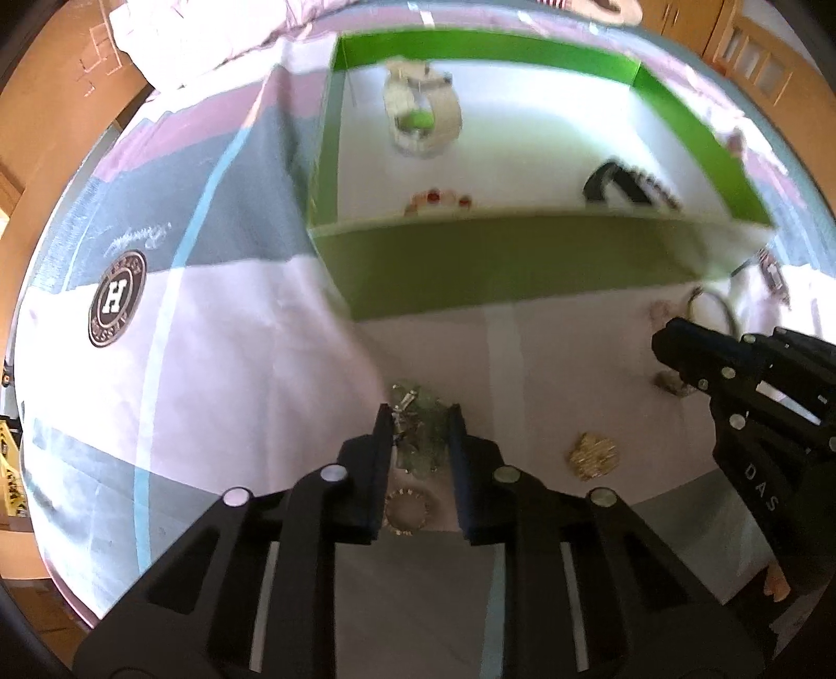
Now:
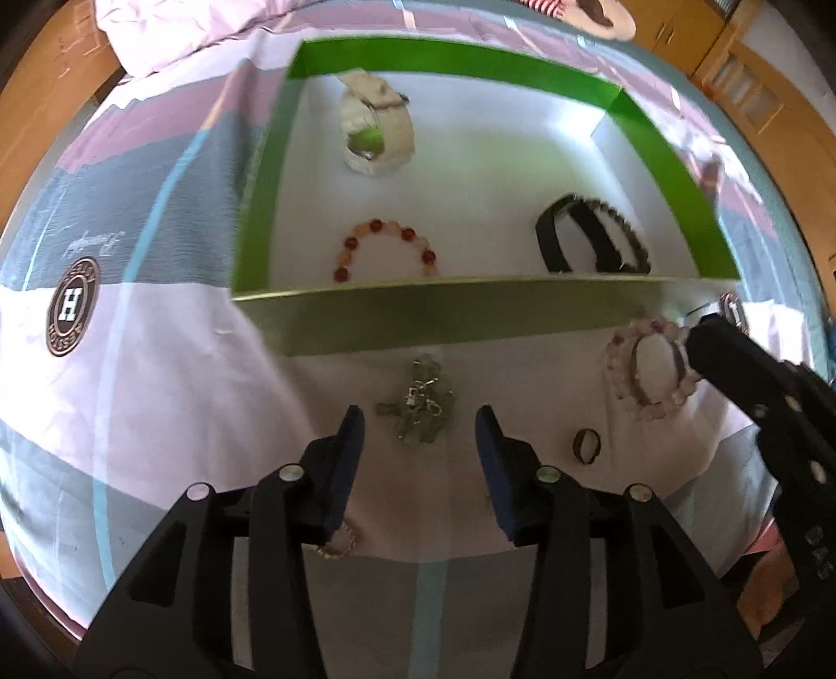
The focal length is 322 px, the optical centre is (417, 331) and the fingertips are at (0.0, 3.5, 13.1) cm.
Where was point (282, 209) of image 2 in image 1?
[340, 177]
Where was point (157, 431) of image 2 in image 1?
[209, 410]
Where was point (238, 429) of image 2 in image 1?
[300, 399]
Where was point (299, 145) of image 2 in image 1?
[348, 128]
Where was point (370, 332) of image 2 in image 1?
[437, 289]
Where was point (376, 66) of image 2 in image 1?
[413, 56]
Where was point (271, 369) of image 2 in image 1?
[337, 334]
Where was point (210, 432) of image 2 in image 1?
[269, 405]
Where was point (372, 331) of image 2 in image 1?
[439, 288]
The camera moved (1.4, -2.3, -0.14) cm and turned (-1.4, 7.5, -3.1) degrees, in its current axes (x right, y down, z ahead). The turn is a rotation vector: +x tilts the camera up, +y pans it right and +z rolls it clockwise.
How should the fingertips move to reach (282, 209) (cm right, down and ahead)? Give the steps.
In image 1: (340, 177)
Lens distortion: noticeable, but triangulation still works here
Corrected for the turn = (340, 177) rotated by (1.4, -7.5, 3.1) degrees = (302, 155)
Disparity in y = 155 - 209 = -54 px
Pixels from centre = 155 - 331 = -176 px
Depth = (focal length · move down - pixels from centre · move ahead) / disparity = (322 · (-2.3) - (-176) · (-0.14)) / (-54) = (-740.6 - 24.64) / (-54) = -765.24 / (-54) = 14.2 cm
Right of the camera ≈ -6.8 cm
Down from the camera ≈ -6.1 cm
From the fingertips = (right, down, depth) - fingertips = (-6.8, -6.1, 14.2) - (0.0, 3.5, 13.1) = (-6.8, -9.6, 1.1) cm
Between the fingers? no
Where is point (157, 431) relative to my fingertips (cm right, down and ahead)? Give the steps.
In image 1: (209, 410)
Lens distortion: too large to triangulate
Estimated depth ≈ 12.5 cm
Right of the camera ≈ -14.1 cm
Down from the camera ≈ 5.4 cm
From the fingertips = (right, down, depth) - fingertips = (-14.1, 5.4, 12.5) - (0.0, 3.5, 13.1) = (-14.1, 1.9, -0.6) cm
Between the fingers? no
